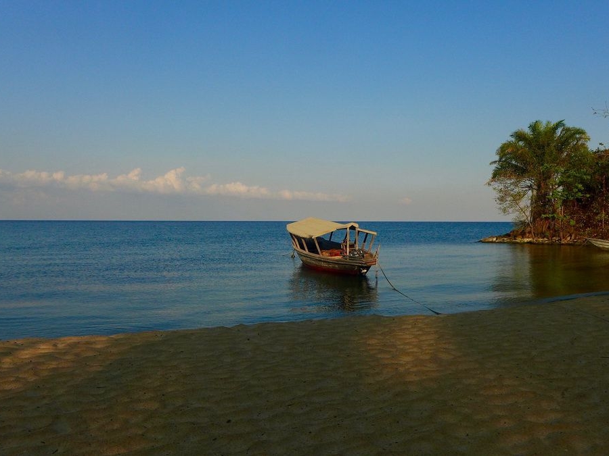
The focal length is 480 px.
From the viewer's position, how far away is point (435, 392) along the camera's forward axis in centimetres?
589

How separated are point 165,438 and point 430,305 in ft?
38.6

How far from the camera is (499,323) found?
32.2ft

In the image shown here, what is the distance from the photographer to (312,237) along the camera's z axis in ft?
83.4

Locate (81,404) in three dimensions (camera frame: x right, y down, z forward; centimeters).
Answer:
(-267, 214, 598)

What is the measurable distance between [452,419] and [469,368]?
203 cm

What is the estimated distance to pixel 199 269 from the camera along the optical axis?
30.6 meters

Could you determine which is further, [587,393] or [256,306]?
[256,306]

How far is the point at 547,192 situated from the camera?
46540mm

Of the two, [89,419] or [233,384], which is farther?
[233,384]

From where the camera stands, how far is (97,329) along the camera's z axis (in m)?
13.6

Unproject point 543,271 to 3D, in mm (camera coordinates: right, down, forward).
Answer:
(12369, 2289, 23767)

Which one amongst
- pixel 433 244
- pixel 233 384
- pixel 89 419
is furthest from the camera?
pixel 433 244

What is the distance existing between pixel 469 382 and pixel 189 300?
13.6m

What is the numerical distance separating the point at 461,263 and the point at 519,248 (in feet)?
52.5

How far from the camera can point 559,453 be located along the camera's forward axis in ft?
13.7

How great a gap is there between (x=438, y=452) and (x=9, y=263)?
37293 millimetres

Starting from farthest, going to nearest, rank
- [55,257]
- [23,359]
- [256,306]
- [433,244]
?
[433,244] > [55,257] > [256,306] > [23,359]

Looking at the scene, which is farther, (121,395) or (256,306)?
(256,306)

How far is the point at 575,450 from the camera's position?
4.22 meters

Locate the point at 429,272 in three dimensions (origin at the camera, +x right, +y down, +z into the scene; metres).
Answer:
(6.87, 2.46, 25.66)

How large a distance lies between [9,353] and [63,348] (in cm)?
76

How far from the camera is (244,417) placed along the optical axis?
17.7 feet
